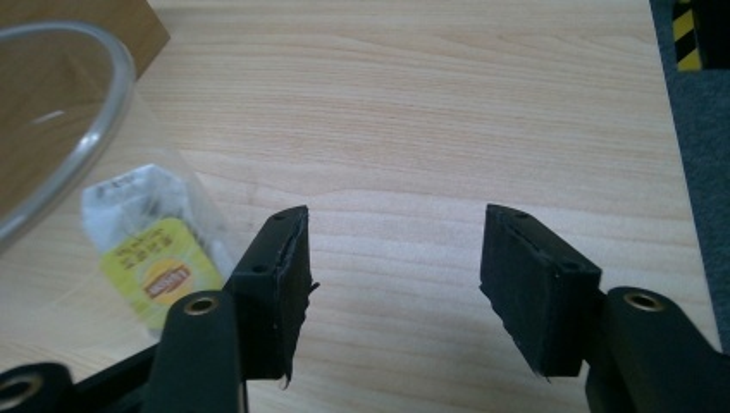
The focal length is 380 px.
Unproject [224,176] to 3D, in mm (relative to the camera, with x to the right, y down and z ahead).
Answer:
(-67, -14, 179)

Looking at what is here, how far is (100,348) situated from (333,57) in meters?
0.177

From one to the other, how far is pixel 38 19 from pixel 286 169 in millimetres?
142

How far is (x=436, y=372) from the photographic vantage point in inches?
4.71

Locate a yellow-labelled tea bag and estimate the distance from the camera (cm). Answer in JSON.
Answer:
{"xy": [155, 258], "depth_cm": 12.2}

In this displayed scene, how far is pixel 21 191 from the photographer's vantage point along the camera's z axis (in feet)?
0.588

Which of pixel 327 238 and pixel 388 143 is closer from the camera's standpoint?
pixel 327 238

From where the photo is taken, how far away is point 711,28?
1038mm

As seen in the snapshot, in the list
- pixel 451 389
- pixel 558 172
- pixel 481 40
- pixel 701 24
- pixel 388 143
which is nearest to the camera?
pixel 451 389

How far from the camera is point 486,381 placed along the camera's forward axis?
116 millimetres

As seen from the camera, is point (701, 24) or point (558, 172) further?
point (701, 24)

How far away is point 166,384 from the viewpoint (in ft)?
0.164

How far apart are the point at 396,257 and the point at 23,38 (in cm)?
12.1

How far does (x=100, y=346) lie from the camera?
14.3cm

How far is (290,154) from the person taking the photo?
17.9 centimetres

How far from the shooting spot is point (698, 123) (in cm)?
90.9

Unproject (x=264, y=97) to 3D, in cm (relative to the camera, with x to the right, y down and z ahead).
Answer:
(-5.5, -6.0, 20.5)
